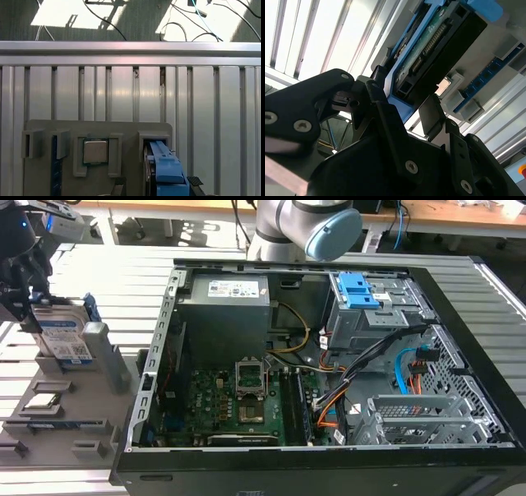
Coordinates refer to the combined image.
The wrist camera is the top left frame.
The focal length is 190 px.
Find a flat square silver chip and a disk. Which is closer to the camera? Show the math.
Flat square silver chip: pixel (95, 152), depth: about 25.8 cm
Disk: pixel (167, 170), depth: about 12.2 cm
Depths: 12.2 < 25.8
Closer to the camera: disk
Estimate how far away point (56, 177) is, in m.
0.251
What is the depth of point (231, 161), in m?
0.280
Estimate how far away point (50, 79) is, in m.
0.278
